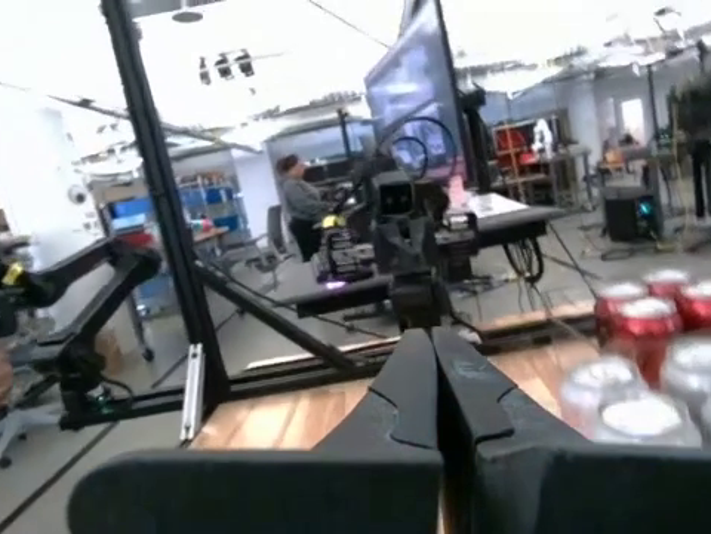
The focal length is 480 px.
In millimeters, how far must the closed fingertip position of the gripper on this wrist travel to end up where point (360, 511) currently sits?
75

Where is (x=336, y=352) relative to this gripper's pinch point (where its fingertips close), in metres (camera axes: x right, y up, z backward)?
(-0.045, -0.122, -0.694)

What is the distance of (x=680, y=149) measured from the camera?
442.8 cm

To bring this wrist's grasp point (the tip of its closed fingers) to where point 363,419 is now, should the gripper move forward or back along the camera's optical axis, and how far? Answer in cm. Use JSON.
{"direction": "back", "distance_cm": 4.3}

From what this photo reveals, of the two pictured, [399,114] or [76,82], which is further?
[76,82]

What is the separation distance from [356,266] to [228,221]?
179.59 inches

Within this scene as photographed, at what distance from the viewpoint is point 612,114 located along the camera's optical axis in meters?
4.794

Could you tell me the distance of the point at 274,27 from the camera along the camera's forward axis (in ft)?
15.191

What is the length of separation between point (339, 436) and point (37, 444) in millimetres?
3658

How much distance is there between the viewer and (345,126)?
473.4cm

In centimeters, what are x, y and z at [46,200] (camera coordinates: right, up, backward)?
(-235.1, 50.2, -374.4)

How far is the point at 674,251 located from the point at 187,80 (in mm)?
4735

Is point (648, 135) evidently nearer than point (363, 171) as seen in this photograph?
No

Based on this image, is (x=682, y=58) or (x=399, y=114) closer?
(x=399, y=114)

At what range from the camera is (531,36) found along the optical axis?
4.747m

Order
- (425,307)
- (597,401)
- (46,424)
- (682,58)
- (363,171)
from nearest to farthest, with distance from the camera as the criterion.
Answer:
(597,401) → (363,171) → (425,307) → (46,424) → (682,58)

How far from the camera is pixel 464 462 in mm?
71

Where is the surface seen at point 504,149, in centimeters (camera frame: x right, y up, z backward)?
(157.6, 124.5, -502.5)

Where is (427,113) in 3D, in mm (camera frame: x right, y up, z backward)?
(193, 409, -1277)

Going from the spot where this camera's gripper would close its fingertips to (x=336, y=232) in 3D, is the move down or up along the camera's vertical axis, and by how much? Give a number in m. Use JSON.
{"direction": "up", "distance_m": 0.062}

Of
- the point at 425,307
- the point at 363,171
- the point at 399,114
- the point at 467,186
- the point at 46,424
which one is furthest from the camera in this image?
the point at 46,424

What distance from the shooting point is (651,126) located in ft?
15.554

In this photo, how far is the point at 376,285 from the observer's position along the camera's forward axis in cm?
120.3

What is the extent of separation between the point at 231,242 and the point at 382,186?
458.4cm

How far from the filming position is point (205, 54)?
463.3 cm

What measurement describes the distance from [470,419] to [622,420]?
0.299 meters

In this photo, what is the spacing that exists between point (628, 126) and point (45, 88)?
526.4 centimetres
